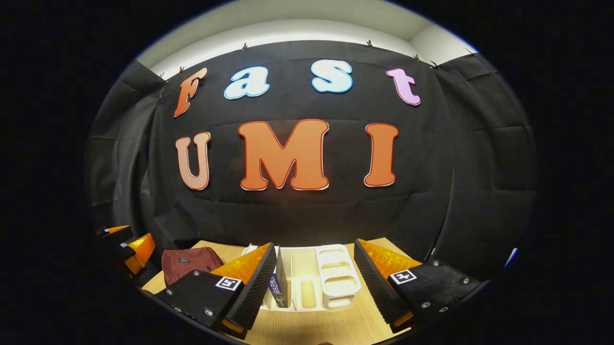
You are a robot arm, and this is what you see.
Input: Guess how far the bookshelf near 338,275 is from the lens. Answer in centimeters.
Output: 34.9 cm
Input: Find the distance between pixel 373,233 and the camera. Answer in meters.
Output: 0.741 m
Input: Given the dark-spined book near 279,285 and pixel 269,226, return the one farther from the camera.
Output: pixel 269,226
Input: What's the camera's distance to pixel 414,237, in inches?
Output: 28.9 in
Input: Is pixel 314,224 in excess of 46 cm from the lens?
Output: yes
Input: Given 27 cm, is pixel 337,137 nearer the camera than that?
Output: no
